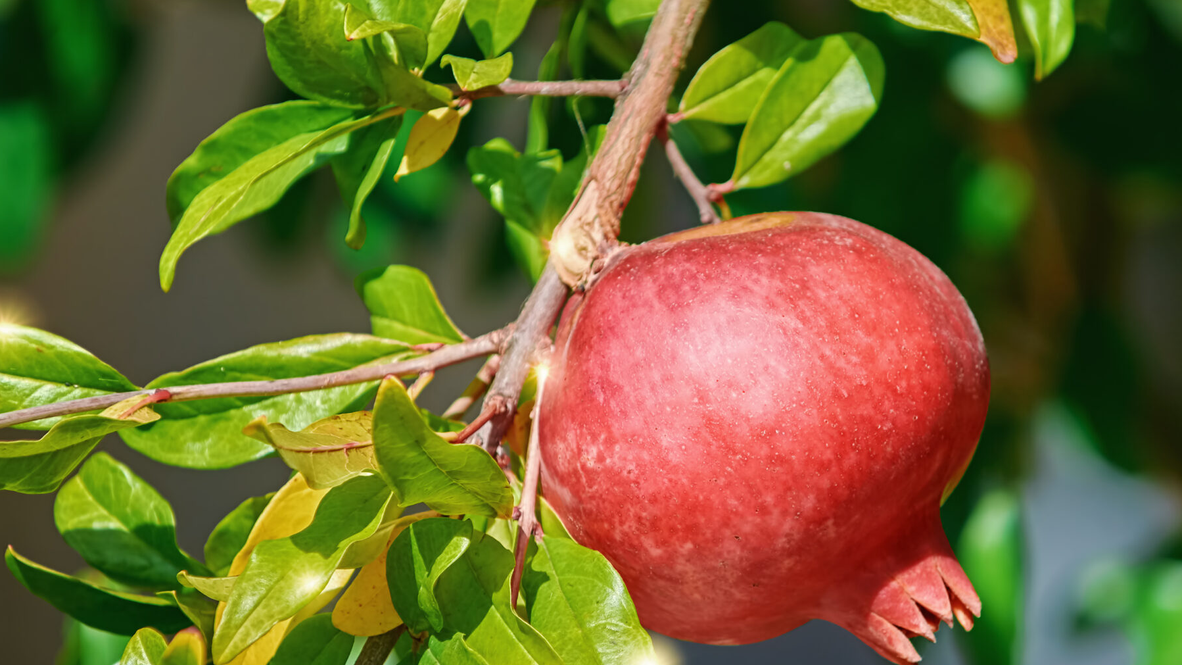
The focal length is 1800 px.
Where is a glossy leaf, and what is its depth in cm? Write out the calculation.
Pixel: (227, 416)
Edges: (130, 446), (402, 345)
Apparent span = √((402 - 130)² + (446 - 345)²) = 290 px
True span ≈ 5.9 cm
Depth = focal length · true span / apparent span = 1800 · 5.9 / 290 = 36.6 cm
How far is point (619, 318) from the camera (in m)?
0.329
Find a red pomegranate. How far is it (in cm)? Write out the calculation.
Pixel: (770, 429)
Edges: (588, 291), (978, 598)
Apparent span = √((978 - 588)² + (598 - 291)²) = 496 px
True span ≈ 9.0 cm
Depth = focal length · true span / apparent span = 1800 · 9.0 / 496 = 32.7 cm
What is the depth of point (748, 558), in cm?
32.4
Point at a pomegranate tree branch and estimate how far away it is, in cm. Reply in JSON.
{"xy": [263, 387], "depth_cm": 33.1}
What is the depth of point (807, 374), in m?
0.319
